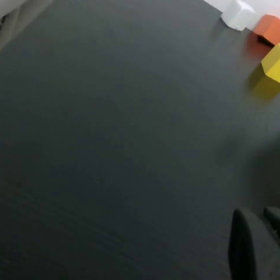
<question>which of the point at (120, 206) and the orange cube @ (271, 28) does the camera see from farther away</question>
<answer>The orange cube @ (271, 28)</answer>
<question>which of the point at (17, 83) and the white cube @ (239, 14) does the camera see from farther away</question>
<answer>The white cube @ (239, 14)</answer>
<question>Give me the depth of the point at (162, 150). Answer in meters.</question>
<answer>0.264 m</answer>
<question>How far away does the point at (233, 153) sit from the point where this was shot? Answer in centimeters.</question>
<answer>31.4 cm</answer>
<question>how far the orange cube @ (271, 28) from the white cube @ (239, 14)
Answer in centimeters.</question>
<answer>8.3 cm</answer>
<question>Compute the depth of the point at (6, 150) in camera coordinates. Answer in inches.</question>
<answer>7.5 in</answer>
